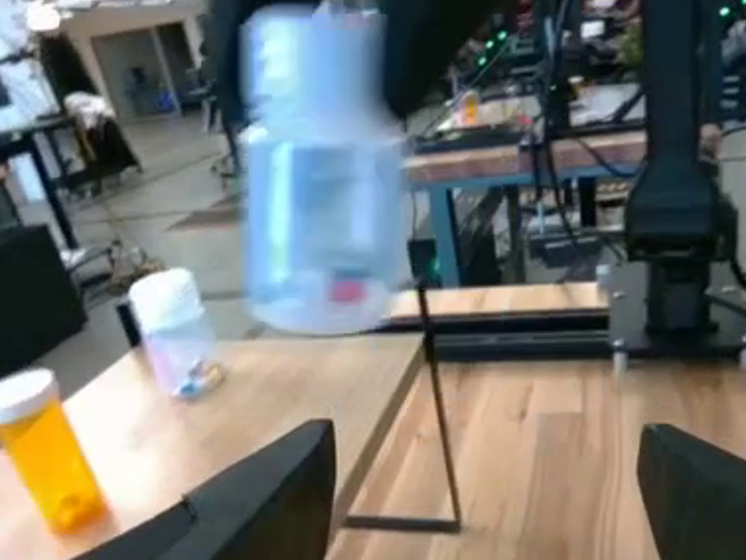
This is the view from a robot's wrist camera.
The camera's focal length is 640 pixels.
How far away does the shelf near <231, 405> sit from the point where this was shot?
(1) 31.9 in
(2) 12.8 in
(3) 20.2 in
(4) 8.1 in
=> 2
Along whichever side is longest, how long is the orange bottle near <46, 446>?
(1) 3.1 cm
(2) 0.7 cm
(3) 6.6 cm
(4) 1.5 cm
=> 3
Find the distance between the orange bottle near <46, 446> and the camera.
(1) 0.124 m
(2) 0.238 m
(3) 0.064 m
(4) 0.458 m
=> 2
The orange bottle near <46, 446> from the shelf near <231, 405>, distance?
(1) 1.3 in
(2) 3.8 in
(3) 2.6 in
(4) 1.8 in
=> 2
